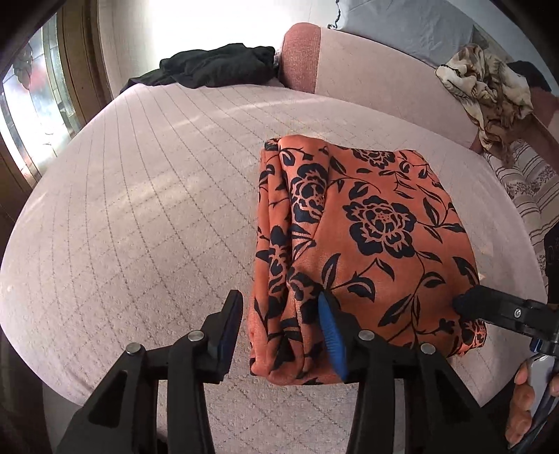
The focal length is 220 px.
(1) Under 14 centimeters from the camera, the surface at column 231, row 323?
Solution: yes
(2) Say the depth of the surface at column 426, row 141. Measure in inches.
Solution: Its depth is about 15.1 inches.
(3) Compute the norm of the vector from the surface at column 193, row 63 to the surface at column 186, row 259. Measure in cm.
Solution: Estimated: 51.7 centimeters.
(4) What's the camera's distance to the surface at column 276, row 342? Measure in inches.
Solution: Close to 4.6 inches.
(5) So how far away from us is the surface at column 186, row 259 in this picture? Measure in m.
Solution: The surface at column 186, row 259 sits about 0.174 meters away.
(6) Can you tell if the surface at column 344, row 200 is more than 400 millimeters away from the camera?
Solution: no
